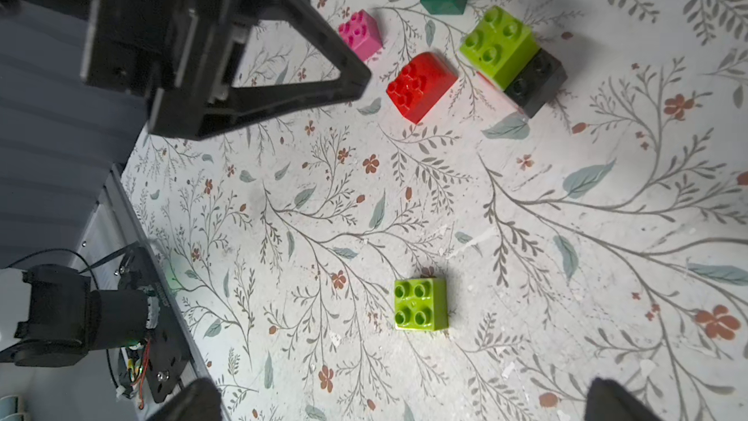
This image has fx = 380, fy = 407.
Would sliding the lime green brick near (x=501, y=48) rightward in the image start closing the horizontal gap to the pink brick near (x=358, y=32)?
Answer: no
Dragging the lime green brick near (x=501, y=48) to the right in the image: toward the centre or away from the centre?
Answer: away from the centre
For a time-of-flight sensor at the lens, would the lime green brick near (x=501, y=48) or the pink brick near (x=358, y=32) return its echo later? Answer the lime green brick near (x=501, y=48) or the pink brick near (x=358, y=32).
Answer: the pink brick
